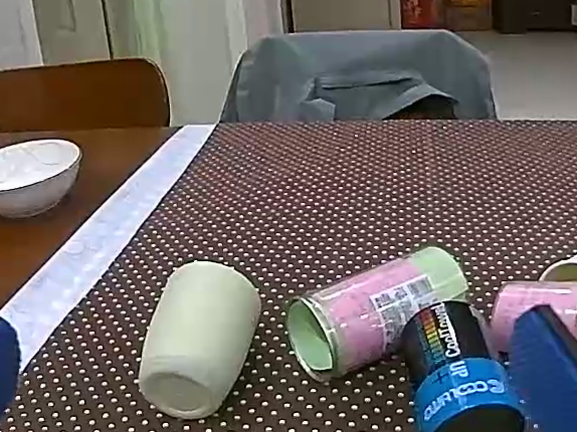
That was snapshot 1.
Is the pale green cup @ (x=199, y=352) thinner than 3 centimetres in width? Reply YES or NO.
NO
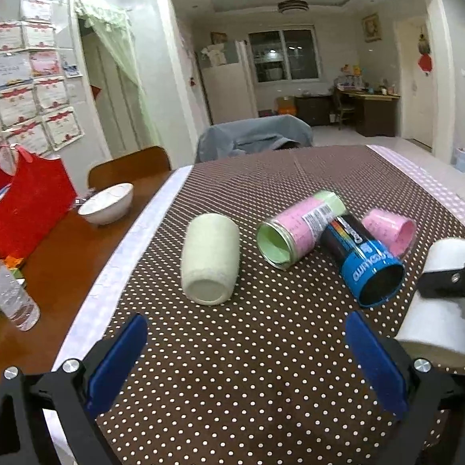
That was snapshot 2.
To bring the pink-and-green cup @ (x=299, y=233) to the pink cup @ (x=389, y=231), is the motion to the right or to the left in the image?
right
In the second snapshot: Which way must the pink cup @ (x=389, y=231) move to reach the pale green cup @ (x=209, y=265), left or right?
left
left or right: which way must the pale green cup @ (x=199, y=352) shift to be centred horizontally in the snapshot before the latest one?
right
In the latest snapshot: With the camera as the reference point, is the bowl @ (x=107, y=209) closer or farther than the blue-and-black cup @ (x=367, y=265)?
farther
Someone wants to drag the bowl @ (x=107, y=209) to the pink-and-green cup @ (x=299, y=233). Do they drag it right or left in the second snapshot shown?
right
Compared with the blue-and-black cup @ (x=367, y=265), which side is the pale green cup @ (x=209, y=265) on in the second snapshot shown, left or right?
left
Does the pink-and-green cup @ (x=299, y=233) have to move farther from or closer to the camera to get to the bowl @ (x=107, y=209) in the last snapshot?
farther
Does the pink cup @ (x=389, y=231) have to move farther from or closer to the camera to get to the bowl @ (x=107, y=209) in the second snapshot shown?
farther
